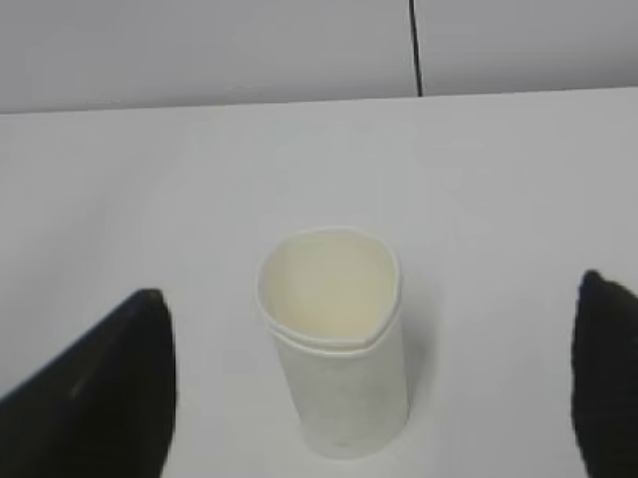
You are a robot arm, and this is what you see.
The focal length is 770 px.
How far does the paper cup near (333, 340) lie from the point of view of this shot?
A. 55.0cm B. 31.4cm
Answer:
B. 31.4cm
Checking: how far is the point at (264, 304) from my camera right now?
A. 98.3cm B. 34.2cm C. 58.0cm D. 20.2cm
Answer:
B. 34.2cm
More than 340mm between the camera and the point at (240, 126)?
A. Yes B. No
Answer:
A. Yes
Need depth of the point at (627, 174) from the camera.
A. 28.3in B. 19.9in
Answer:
B. 19.9in
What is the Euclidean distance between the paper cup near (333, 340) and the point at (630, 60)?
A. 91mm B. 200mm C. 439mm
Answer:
C. 439mm
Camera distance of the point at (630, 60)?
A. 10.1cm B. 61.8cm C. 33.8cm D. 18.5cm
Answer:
B. 61.8cm
